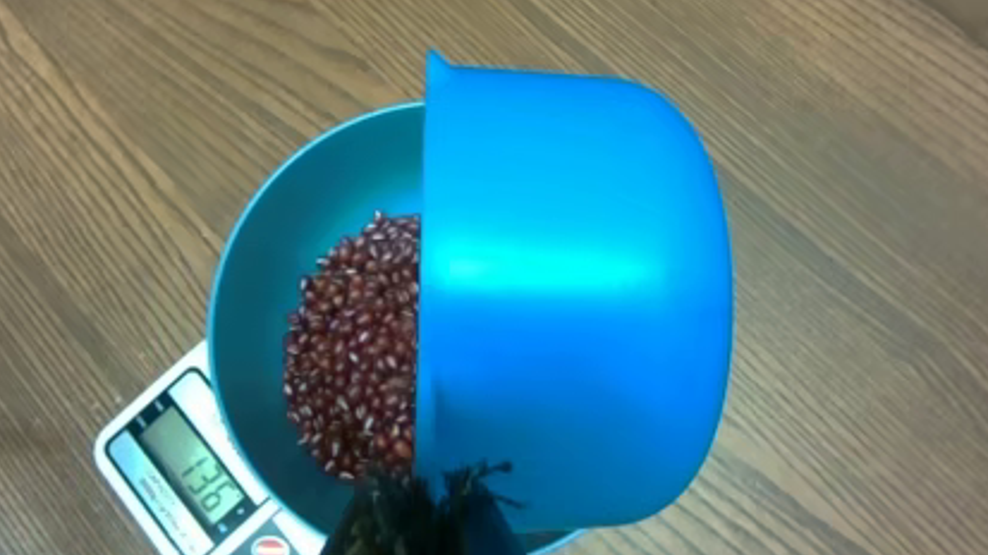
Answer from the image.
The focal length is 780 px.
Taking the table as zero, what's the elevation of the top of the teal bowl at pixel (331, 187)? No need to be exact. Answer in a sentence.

It reaches 10 centimeters.

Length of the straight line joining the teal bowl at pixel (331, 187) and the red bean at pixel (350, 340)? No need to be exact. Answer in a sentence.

That's roughly 6 centimeters.

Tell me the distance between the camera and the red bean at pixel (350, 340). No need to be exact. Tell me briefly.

Somewhere near 31 centimeters.

